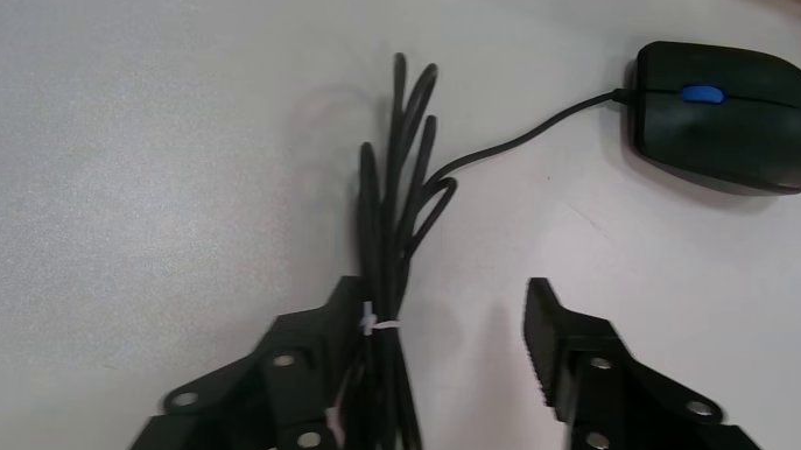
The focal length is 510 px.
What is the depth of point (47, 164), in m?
0.158
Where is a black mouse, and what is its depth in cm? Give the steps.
Location: (735, 113)
Edge pixels: (715, 178), (746, 50)
Apparent size = √((746 − 715)² + (178 − 50)²) = 132 px
Actual size ≈ 5.5 cm
Depth = focal length × actual size ÷ apparent size = 510 × 5.5 ÷ 132 = 21.2 cm
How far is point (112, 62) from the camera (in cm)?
16.4
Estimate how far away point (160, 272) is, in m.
0.164
